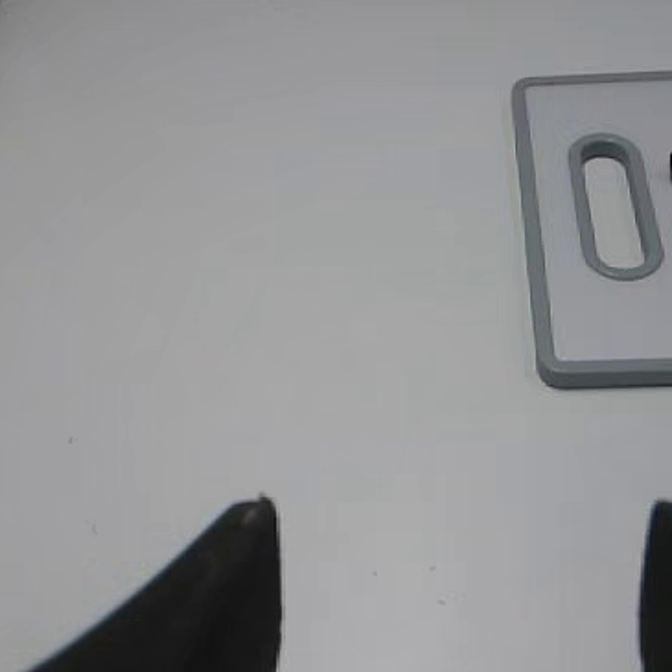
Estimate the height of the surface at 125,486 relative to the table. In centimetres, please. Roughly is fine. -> 0
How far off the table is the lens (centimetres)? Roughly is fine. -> 33
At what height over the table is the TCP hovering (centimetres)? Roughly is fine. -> 22
